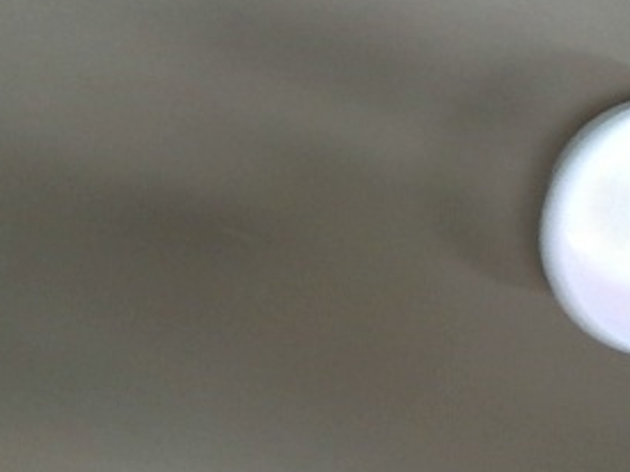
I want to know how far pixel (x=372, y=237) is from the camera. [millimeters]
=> That's 439 mm.
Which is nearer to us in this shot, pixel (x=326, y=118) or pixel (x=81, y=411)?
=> The closer one is pixel (x=326, y=118).
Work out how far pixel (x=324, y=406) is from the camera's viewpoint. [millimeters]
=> Somewhere near 477 mm.
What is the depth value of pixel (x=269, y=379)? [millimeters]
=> Maybe 472 mm.
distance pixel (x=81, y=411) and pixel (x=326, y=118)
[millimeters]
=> It's about 210 mm.
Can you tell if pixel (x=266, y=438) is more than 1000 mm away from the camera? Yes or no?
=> No.
